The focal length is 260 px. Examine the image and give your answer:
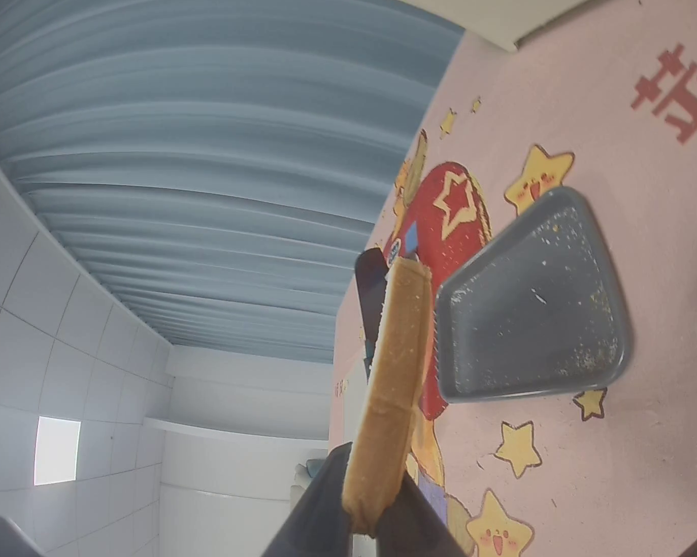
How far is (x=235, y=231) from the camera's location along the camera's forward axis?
4.413ft

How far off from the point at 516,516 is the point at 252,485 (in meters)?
4.074

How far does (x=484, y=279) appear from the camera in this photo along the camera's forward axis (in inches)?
7.24

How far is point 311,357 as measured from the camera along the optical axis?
11.392 ft

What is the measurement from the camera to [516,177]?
0.548ft

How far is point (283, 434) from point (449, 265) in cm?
377.9

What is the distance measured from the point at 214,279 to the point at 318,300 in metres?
0.778

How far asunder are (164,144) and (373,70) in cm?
80.5

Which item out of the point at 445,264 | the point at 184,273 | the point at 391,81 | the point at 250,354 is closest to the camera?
the point at 445,264

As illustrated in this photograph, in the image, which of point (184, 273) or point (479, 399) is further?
point (184, 273)

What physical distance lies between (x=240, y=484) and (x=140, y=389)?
1834 millimetres

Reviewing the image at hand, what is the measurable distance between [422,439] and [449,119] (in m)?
0.369

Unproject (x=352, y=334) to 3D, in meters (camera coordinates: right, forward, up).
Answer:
(0.010, 0.655, -0.140)

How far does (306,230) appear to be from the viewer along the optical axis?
1.331m

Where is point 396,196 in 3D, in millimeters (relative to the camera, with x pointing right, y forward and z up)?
(85, 468, 150)

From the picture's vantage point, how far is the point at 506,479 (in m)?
0.118

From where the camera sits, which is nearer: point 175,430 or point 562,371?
point 562,371

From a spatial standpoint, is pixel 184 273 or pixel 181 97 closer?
pixel 181 97

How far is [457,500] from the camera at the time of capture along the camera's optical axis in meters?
0.153

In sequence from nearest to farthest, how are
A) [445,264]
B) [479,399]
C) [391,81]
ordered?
[479,399] → [445,264] → [391,81]

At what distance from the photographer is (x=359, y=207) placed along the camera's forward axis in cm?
118.7

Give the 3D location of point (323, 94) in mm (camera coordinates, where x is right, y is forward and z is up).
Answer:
(-87, 768, 594)

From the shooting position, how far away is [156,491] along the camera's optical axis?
2.492 m
